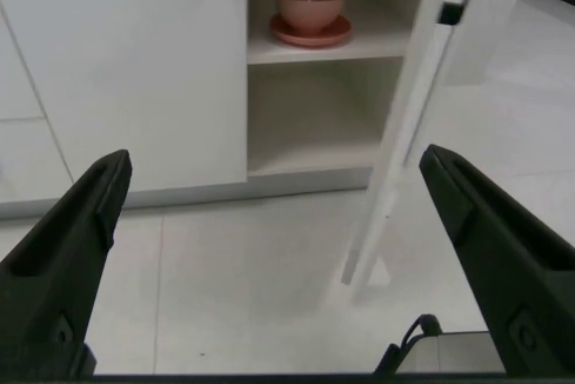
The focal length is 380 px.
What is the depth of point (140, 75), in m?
0.70
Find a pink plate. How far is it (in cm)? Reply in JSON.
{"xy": [338, 31], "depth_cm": 76.9}
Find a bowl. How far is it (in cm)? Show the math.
Pixel: (306, 10)
Edge pixels: (279, 9), (341, 9)
Span in pixels = 341 − 279 = 62 px
Physical span ≈ 12.3 cm
Distance from the camera = focal length × physical span ÷ span in pixels = 380 × 12.3 ÷ 62 = 75.4 cm
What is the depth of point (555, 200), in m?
1.02
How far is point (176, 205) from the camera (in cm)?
97.5
